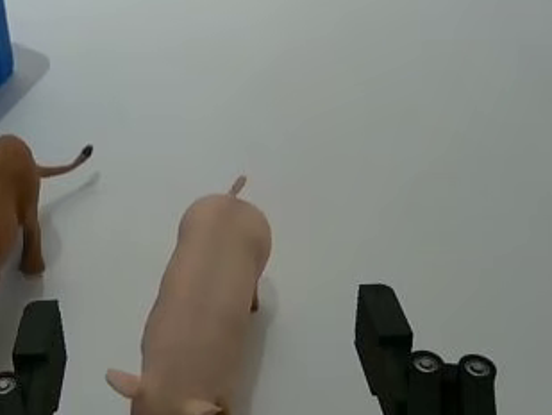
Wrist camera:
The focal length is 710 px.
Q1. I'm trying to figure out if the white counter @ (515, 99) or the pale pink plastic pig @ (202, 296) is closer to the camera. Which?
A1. It's the pale pink plastic pig.

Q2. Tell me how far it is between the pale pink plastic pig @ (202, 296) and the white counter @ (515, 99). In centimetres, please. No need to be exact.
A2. Around 22 centimetres.

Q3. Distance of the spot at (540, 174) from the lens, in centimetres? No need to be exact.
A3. The depth is 32 centimetres.

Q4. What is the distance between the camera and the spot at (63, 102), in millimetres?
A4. That's 325 millimetres.

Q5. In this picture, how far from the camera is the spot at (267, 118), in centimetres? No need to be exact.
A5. Depth: 33 centimetres.

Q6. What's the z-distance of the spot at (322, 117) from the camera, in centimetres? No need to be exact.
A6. That's 33 centimetres.

